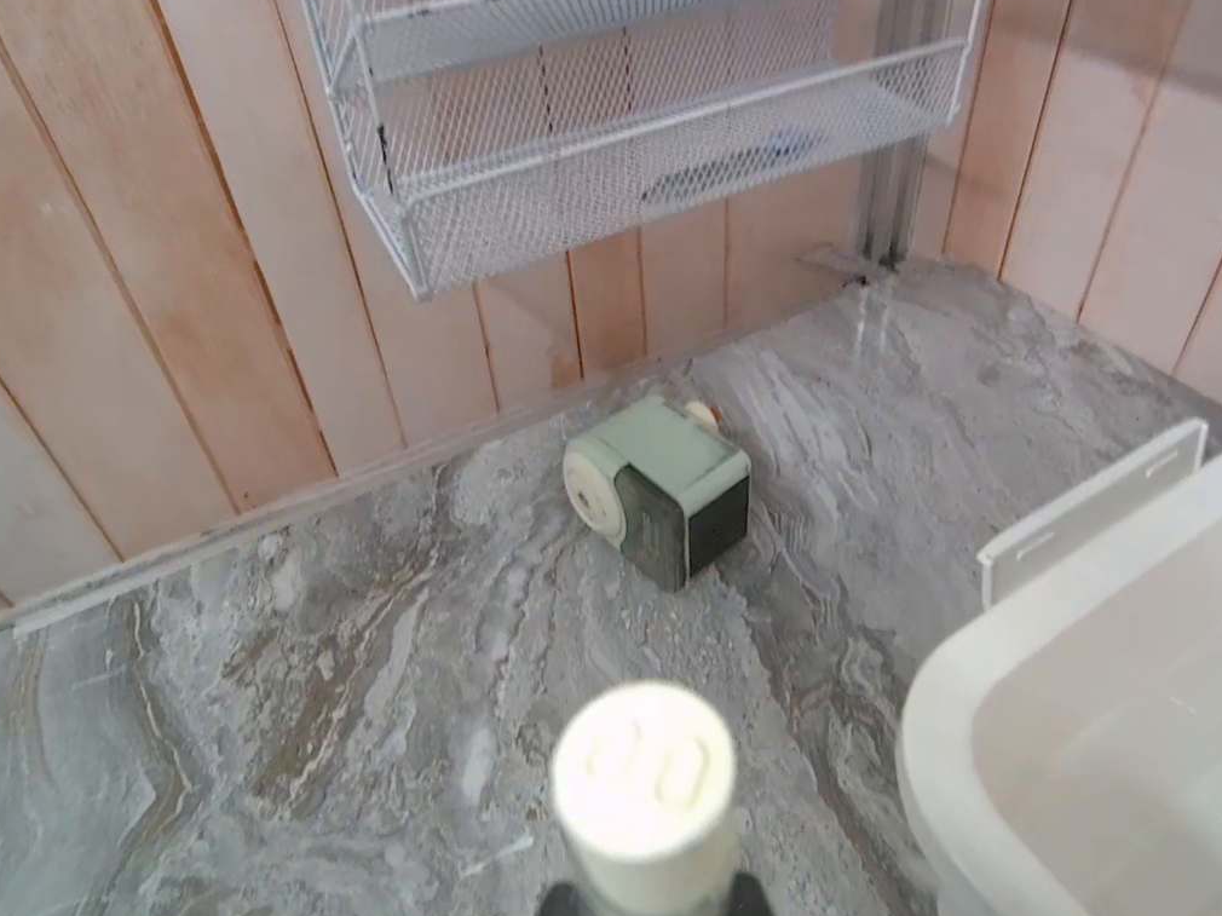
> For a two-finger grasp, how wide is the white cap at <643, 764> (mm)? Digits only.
14
